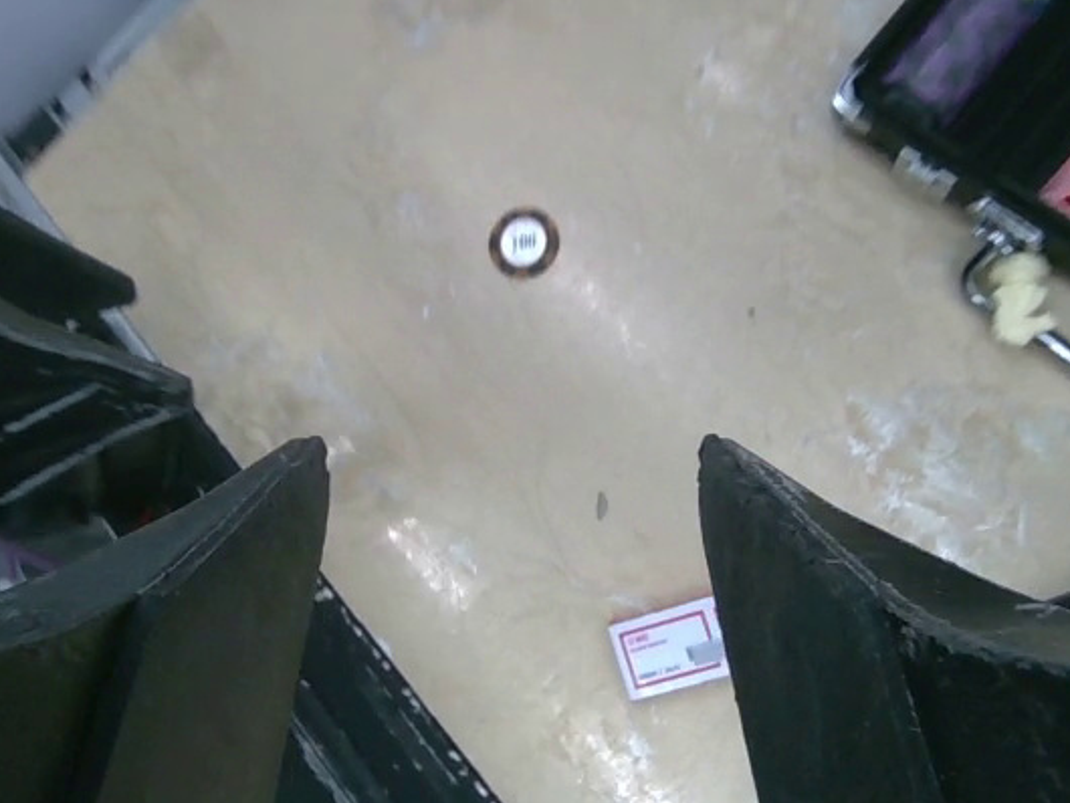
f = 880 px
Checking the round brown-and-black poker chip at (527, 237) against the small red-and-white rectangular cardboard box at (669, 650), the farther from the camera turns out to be the round brown-and-black poker chip.
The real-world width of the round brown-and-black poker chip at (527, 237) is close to 4 cm.
